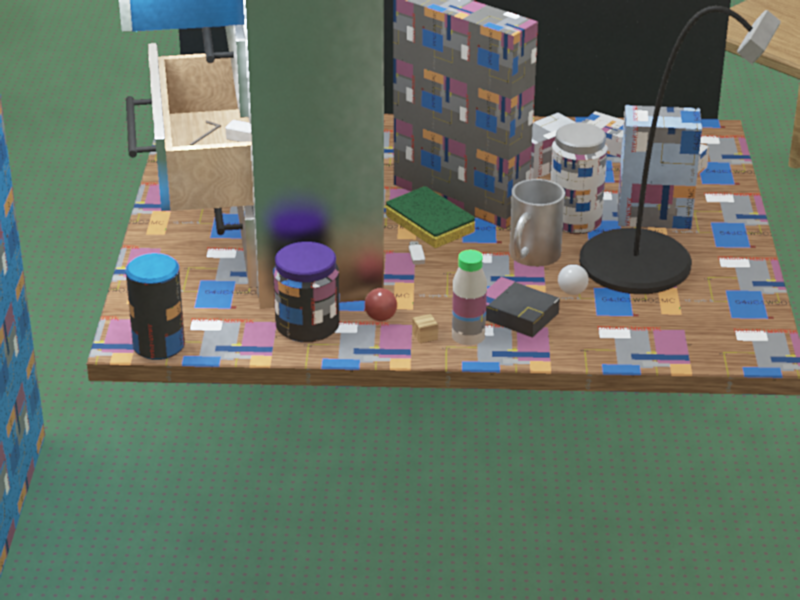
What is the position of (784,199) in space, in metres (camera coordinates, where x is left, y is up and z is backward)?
(-0.829, 0.217, -3.915)

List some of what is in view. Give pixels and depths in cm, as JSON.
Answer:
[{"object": "sponge", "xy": [430, 217], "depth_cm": 252.2}, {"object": "box", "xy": [664, 167], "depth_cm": 249.3}]

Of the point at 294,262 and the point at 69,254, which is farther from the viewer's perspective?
the point at 69,254

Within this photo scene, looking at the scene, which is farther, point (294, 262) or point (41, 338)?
point (41, 338)

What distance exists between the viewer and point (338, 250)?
234.2 centimetres

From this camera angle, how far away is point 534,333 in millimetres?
2320

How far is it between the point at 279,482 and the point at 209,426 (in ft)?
0.68

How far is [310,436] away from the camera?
3.22 metres

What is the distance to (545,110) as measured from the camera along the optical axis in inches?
123.12

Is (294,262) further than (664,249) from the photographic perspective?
No

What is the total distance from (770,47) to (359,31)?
1.52m

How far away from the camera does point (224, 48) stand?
3.08 metres

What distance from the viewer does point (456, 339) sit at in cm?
231.0

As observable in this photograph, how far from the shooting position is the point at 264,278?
234.9 centimetres

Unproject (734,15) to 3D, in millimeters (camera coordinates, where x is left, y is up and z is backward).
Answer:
(-408, 347, -2217)

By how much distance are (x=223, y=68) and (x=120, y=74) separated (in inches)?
77.85

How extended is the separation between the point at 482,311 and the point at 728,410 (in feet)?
3.70

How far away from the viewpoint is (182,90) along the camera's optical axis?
2502 mm
